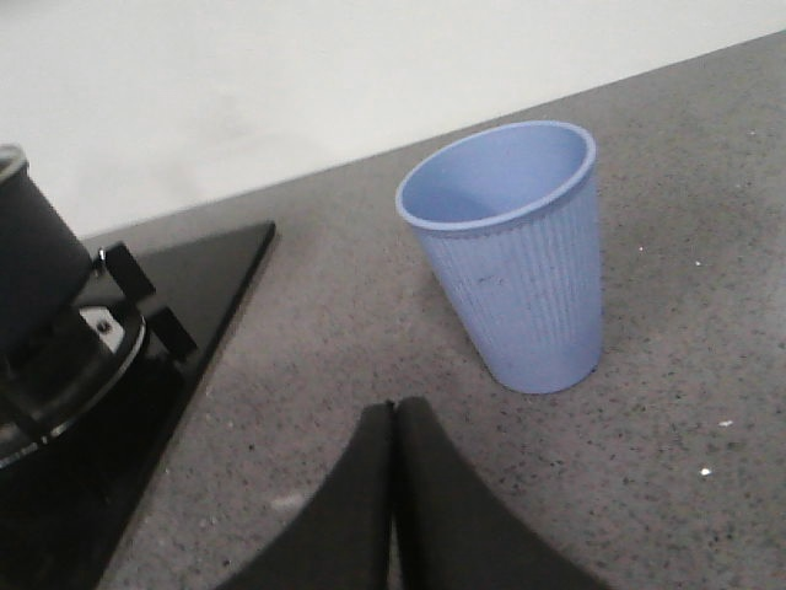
| the light blue ribbed cup at 493,234 camera range | 214 mm. |
| Image vertical correction to aim the gripper at the light blue ribbed cup at 493,234 | Up. |
| side shift to align with the light blue ribbed cup at 493,234 | Right 35 mm. |
